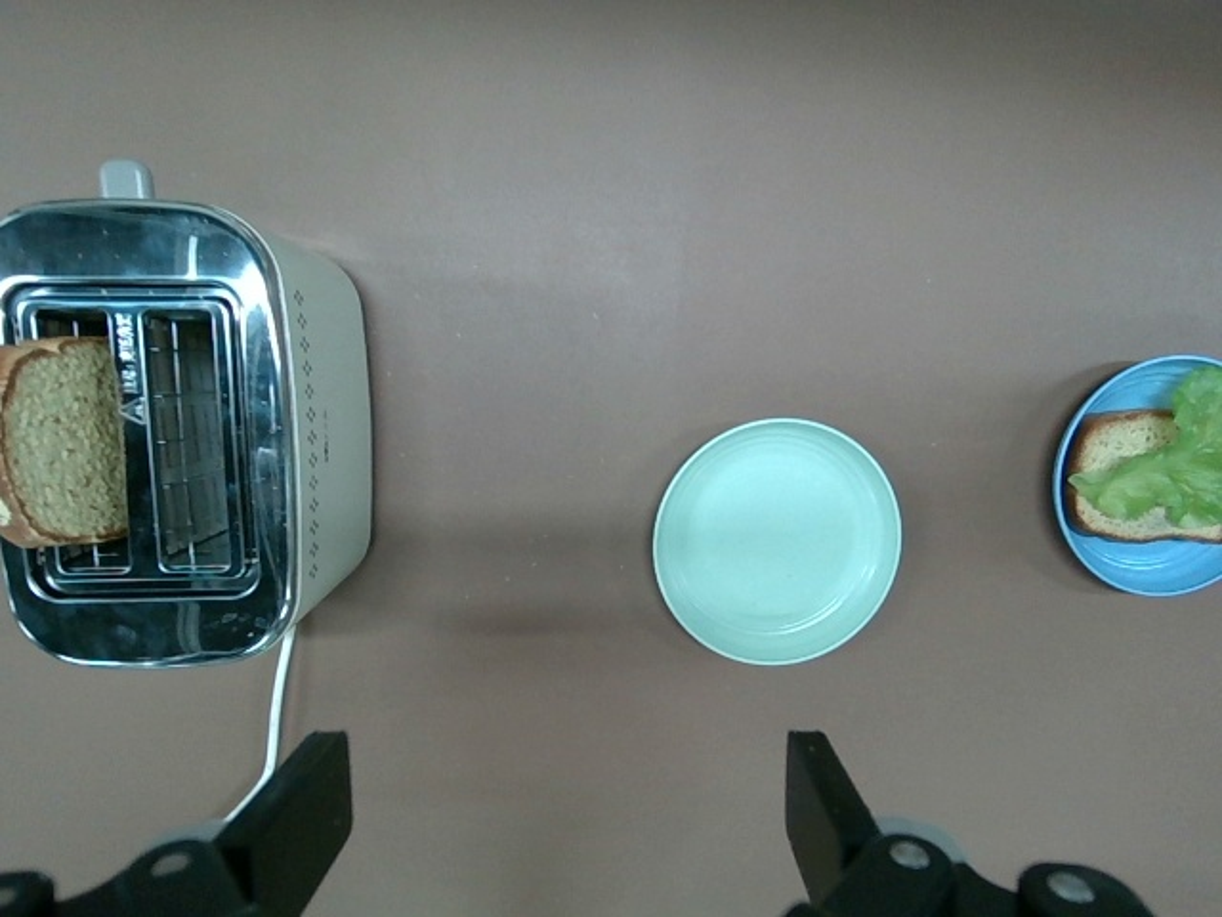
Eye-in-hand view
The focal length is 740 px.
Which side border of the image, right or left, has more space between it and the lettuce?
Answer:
left
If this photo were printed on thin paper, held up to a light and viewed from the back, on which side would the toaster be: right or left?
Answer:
right
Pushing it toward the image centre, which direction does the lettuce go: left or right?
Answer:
left
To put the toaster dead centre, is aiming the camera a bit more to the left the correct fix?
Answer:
yes
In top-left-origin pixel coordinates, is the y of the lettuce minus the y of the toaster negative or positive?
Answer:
positive
